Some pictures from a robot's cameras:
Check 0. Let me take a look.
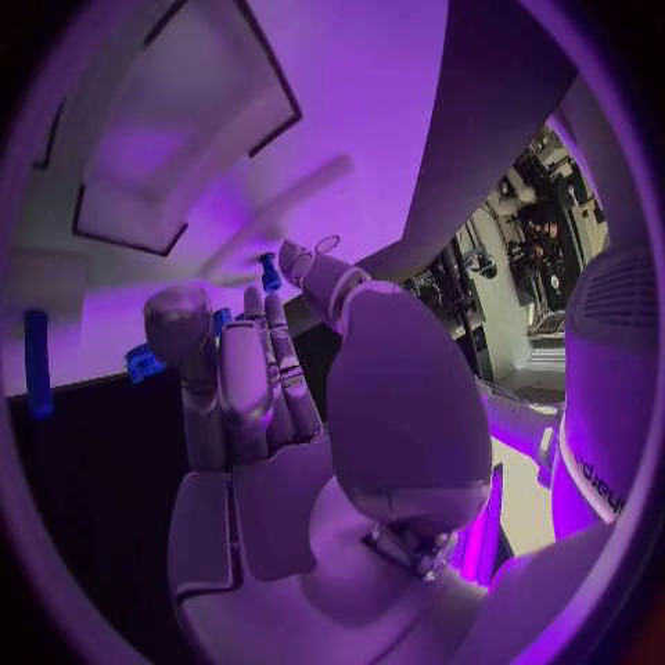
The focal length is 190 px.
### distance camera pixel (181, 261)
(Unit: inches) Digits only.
3.6

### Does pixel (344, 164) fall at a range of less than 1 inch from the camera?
no

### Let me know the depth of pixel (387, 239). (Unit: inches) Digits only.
8.7

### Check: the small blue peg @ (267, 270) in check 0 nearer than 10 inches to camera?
yes

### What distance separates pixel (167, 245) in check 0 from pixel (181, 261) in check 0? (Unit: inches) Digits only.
1.7

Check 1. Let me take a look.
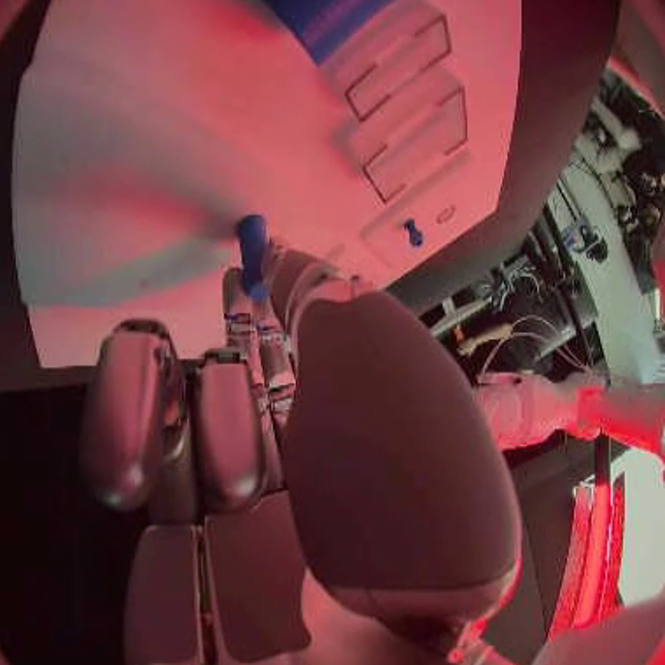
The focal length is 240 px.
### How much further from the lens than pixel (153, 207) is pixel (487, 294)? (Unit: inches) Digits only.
52.6

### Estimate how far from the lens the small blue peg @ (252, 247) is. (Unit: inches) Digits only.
5.0

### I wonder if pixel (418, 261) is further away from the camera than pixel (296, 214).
yes

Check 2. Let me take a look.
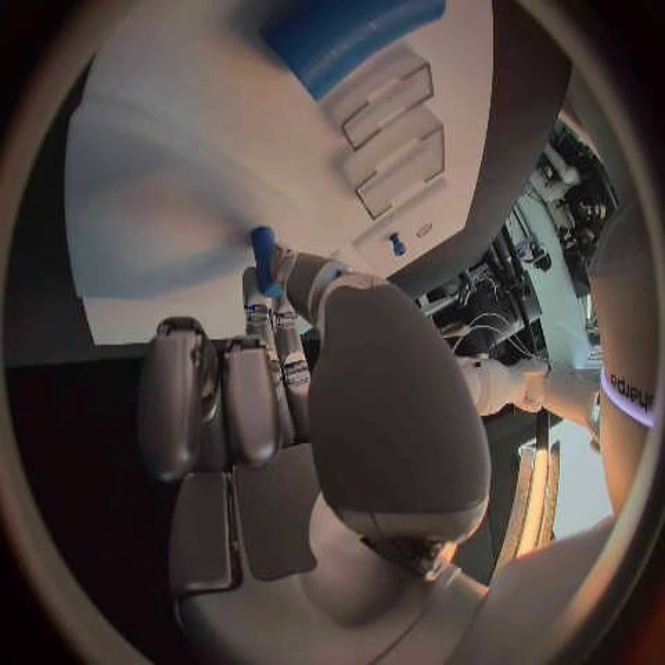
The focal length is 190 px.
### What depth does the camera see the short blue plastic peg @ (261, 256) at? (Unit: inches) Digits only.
4.8

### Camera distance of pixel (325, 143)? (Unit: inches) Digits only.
3.6

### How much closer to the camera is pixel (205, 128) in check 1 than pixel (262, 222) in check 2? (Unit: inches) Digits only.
1.8

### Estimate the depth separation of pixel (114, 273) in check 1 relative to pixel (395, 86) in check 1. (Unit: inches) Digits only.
0.9

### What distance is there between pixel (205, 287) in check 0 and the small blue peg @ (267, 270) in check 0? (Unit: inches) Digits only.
2.1

